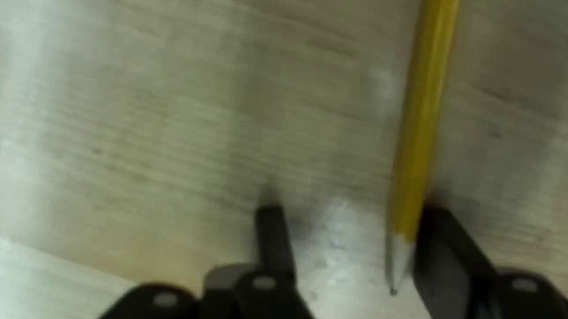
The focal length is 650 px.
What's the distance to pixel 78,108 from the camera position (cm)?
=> Roughly 15.7 cm.
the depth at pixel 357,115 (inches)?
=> Pixel 357,115 sits about 6.4 in away.
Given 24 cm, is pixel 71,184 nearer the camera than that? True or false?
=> True
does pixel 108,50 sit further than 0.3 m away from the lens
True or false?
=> False
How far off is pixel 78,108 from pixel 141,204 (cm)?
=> ~2.9 cm
